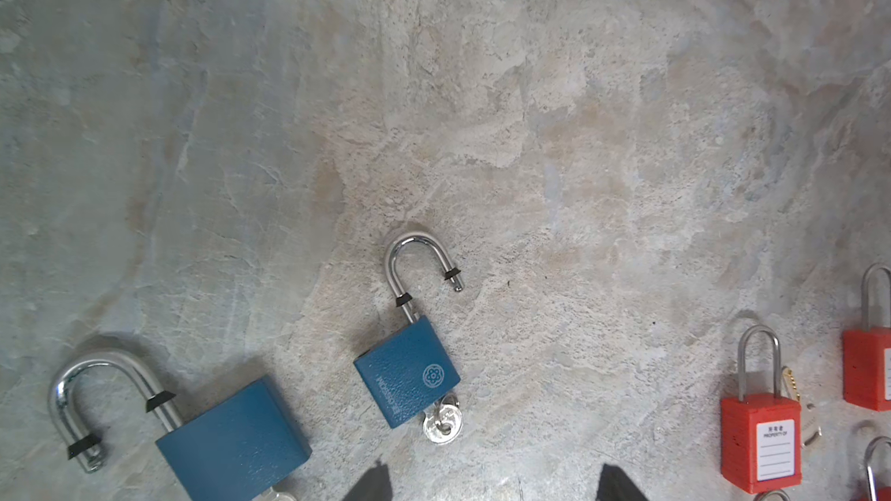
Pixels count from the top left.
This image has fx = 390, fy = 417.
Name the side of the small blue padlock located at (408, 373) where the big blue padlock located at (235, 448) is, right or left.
left
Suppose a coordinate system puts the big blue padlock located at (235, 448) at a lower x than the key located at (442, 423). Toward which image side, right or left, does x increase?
right
